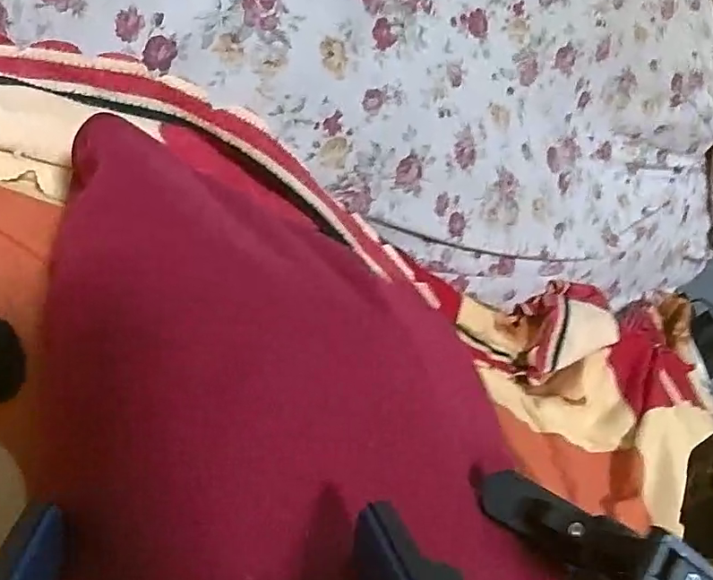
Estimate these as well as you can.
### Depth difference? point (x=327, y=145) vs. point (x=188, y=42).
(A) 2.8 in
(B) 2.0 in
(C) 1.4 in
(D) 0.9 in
(A) 2.8 in

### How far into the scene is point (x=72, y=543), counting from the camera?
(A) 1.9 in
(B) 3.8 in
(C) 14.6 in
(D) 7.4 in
(B) 3.8 in

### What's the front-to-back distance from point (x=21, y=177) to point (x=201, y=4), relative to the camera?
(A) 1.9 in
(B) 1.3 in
(A) 1.9 in

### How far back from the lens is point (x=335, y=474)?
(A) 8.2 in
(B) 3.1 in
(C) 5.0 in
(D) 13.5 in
(C) 5.0 in

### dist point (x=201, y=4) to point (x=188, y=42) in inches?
0.9 in.

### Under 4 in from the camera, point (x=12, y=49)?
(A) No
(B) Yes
(A) No

